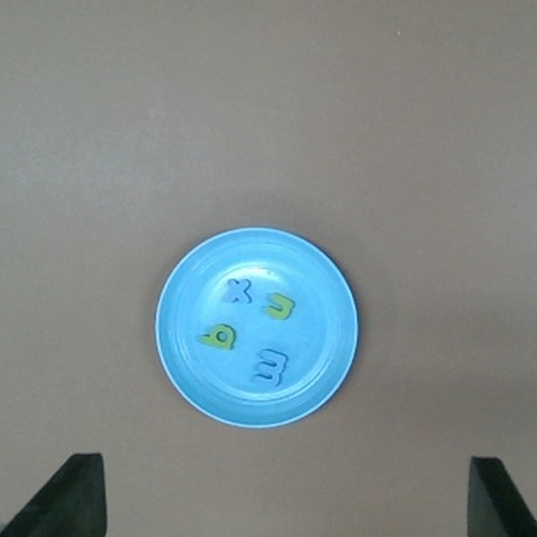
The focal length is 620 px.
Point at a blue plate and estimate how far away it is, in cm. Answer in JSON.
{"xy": [258, 322], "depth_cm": 62.9}
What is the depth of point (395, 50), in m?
0.63
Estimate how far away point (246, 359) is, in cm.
63.0
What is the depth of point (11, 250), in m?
0.63
